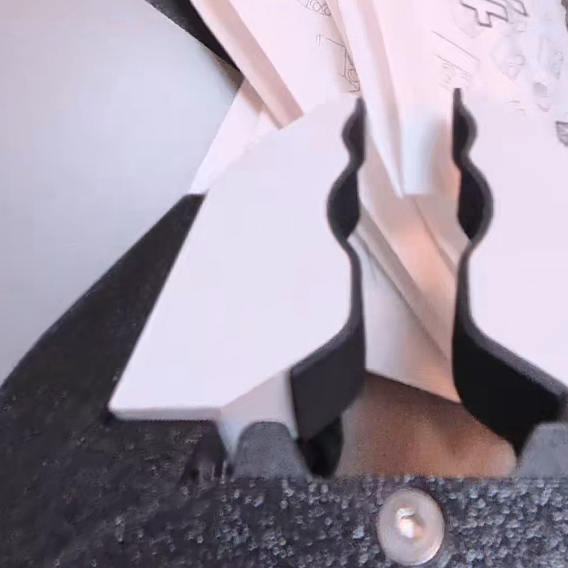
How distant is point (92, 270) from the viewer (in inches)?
6.34

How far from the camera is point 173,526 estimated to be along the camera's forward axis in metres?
0.06

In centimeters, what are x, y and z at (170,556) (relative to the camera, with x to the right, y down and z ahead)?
(-0.8, 2.1, 5.9)

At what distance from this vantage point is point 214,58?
167 mm

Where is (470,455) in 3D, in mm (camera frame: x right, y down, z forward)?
(59, 50, 182)

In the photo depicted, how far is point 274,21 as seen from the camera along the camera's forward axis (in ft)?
0.50

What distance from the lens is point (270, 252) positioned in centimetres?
8.7

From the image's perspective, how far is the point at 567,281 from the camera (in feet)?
0.24

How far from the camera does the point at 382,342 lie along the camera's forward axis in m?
0.16

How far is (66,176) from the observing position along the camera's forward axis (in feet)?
0.52

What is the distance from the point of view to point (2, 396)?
7.8 centimetres
